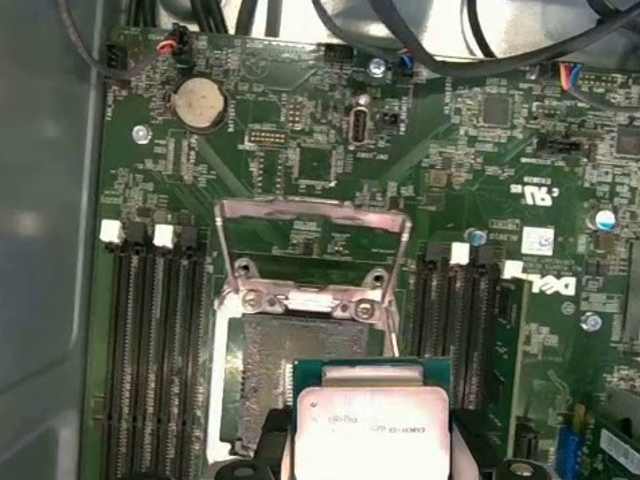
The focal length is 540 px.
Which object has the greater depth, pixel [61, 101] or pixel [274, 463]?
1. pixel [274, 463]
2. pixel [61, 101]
2. pixel [61, 101]
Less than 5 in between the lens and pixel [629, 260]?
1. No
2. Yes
1. No
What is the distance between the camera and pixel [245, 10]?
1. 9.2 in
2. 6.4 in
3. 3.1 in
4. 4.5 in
1. 9.2 in
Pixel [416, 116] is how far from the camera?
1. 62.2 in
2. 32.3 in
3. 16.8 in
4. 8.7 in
4. 8.7 in
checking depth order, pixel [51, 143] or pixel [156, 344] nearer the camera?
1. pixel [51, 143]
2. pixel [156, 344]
1. pixel [51, 143]
